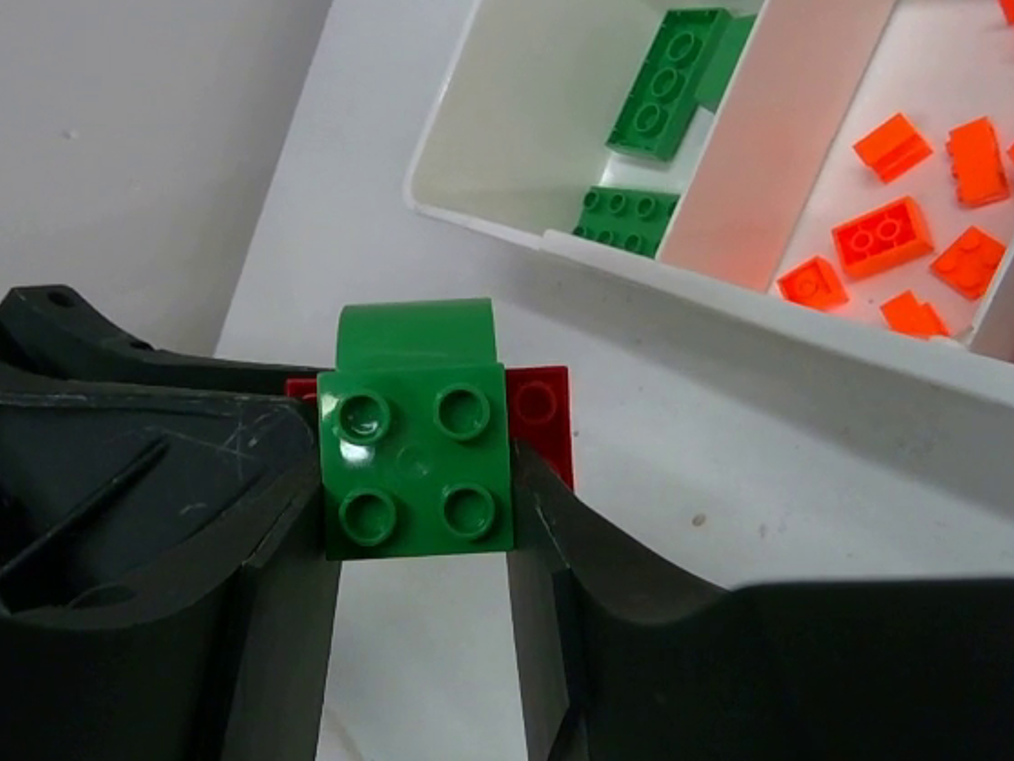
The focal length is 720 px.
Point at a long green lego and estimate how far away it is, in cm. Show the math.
Position in the image: (414, 419)
Opposite edges: (321, 435), (506, 424)
Apparent size = √((506 − 321)² + (435 − 424)²) = 185 px
Actual size ≈ 3.2 cm
Depth = focal length × actual size / apparent size = 720 × 3.2 / 185 = 12.5 cm
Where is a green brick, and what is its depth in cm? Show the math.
Position in the image: (659, 106)
Opposite edges: (639, 153), (704, 9)
Apparent size = √((704 − 639)² + (153 − 9)²) = 158 px
Actual size ≈ 6.5 cm
Depth = focal length × actual size / apparent size = 720 × 6.5 / 158 = 29.6 cm
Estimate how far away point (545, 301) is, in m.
0.351
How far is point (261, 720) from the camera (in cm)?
8.1
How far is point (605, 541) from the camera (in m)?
0.091
